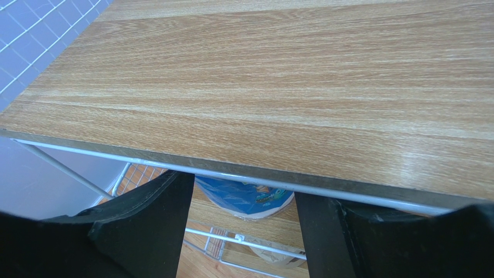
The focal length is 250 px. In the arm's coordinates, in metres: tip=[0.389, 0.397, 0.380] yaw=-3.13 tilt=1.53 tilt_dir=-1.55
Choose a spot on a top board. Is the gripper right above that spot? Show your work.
Top board: at (279, 86)
Where the gripper would land: (242, 166)
Error right in the picture ≈ 0.029 m
Error up in the picture ≈ 0.001 m
Picture right, in the arm's axes = (cos(yaw), sin(yaw)) = (cos(-3.13), sin(-3.13)) = (-1.000, -0.012)
Picture up, in the arm's axes = (-sin(yaw), cos(yaw)) = (0.012, -1.000)
Move = error right · picture right + error up · picture up = 0.029 · (-1.000, -0.012) + 0.001 · (0.012, -1.000) = (-0.029, -0.001) m
Target = tip + move = (0.389, 0.397) + (-0.029, -0.001) = (0.360, 0.396) m
Distance to move = √((-0.029)² + (-0.001)²) = 0.029 m
Lined up (within 0.02 m)? 0.029 ≥ 0.02, so no
